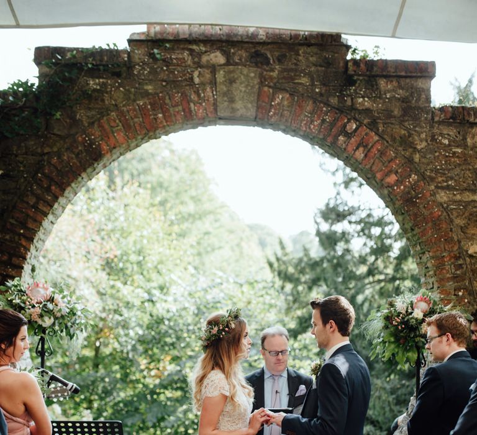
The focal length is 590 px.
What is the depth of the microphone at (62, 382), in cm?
385.2
